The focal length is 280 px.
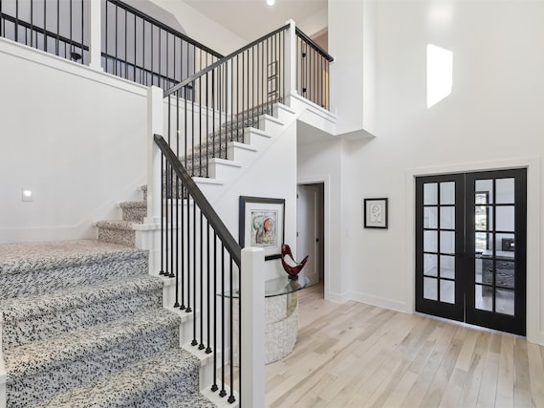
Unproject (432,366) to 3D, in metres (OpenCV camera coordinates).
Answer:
(1.52, 1.53, 2.65)

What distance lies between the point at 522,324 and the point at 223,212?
3638 mm

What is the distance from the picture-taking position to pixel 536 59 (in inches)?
124

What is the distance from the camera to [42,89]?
279cm

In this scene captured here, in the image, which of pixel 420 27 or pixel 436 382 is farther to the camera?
pixel 420 27

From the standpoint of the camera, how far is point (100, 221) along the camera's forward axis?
295 centimetres

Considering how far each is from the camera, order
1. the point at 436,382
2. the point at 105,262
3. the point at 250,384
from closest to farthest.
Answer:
the point at 250,384 → the point at 105,262 → the point at 436,382

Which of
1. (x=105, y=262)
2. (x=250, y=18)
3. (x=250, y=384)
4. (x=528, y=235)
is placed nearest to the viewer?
(x=250, y=384)

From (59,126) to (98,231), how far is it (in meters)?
1.14

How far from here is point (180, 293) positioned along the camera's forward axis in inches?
83.6

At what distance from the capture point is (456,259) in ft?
12.2

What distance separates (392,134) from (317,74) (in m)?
1.52

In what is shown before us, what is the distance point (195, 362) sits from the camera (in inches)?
63.8

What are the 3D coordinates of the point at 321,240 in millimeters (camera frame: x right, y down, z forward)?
(1082, 785, 6128)

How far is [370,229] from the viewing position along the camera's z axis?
4452 mm

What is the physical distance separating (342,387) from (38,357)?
83.4 inches

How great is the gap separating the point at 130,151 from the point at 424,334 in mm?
4132

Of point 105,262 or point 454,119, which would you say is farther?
point 454,119

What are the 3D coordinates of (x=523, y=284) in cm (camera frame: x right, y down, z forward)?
(291, 93, 323)

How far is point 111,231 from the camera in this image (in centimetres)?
253

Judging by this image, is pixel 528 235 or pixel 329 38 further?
pixel 329 38

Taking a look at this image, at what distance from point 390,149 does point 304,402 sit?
3.51 metres

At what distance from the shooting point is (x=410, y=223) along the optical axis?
159 inches
